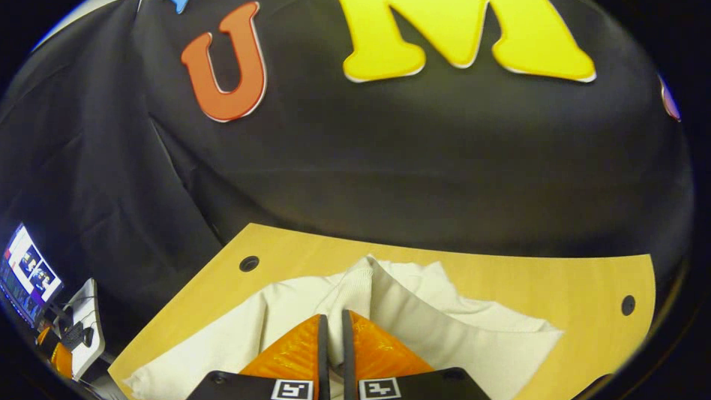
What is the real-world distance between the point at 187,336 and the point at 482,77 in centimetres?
72.3

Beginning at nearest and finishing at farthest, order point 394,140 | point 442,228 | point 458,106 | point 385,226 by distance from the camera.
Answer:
point 458,106 < point 394,140 < point 442,228 < point 385,226

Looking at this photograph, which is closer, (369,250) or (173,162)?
(369,250)

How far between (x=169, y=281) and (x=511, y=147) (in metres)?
1.207

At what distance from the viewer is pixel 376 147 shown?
383 mm

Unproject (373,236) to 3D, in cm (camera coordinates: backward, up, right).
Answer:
(-51.8, -8.9, 3.9)

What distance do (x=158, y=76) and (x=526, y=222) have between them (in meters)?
1.027

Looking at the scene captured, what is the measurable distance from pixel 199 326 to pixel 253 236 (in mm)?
330

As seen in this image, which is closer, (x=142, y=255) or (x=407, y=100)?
(x=407, y=100)

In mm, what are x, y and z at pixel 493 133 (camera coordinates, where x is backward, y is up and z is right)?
(-285, 106, 193)

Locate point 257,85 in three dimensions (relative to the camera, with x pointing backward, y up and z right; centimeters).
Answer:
(-39.6, 25.9, -18.6)

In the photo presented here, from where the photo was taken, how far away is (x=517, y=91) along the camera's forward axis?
0.759ft

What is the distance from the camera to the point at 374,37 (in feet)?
0.876

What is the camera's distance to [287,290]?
1.373 feet

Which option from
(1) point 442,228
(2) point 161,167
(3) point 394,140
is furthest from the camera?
(2) point 161,167

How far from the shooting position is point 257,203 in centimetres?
62.9

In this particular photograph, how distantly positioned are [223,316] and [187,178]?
22.51 inches

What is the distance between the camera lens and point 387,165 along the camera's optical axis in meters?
0.396

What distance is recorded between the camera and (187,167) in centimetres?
66.7

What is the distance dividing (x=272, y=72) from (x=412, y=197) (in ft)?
1.196

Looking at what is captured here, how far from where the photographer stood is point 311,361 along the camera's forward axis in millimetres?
76

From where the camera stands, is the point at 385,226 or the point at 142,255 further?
the point at 142,255

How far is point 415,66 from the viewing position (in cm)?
27.4
